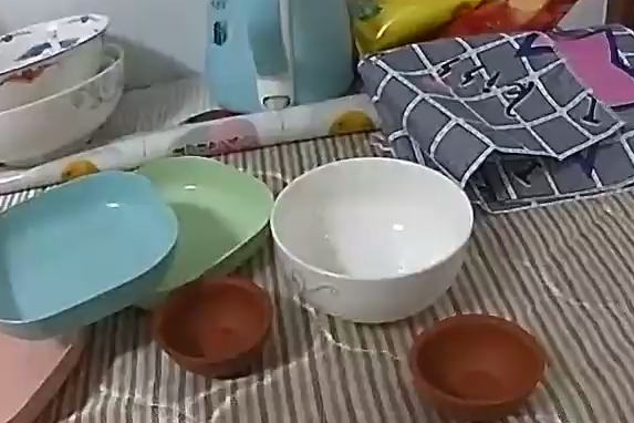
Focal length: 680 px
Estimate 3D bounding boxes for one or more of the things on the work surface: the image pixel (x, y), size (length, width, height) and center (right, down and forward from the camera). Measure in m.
- brown clay bowl: [469, 368], [0.068, 0.068, 0.030], [0.086, 0.089, 0.355] m
- brown clay bowl: [215, 327], [0.070, 0.067, 0.027], [-0.062, 0.074, 0.401] m

